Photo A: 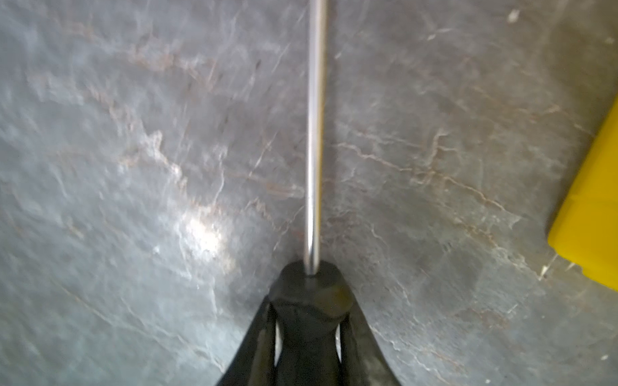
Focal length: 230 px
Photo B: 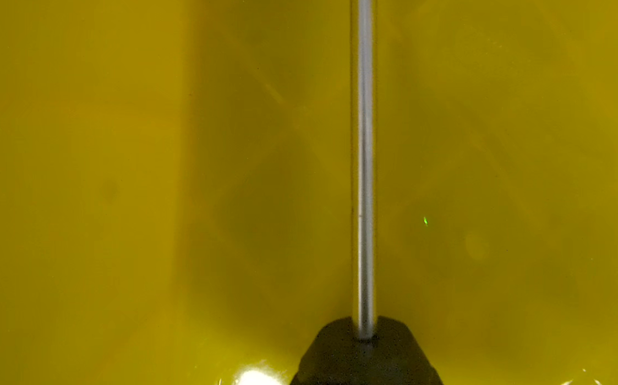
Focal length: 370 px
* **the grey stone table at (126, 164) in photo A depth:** 9 centimetres
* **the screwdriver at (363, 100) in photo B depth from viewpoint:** 8 centimetres
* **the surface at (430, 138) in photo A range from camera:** 9 centimetres
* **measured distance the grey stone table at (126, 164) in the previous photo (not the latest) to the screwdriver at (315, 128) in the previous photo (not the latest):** 8 centimetres
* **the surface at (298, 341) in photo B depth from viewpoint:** 10 centimetres
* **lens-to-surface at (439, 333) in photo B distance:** 10 centimetres
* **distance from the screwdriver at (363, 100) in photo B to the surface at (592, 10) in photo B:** 6 centimetres
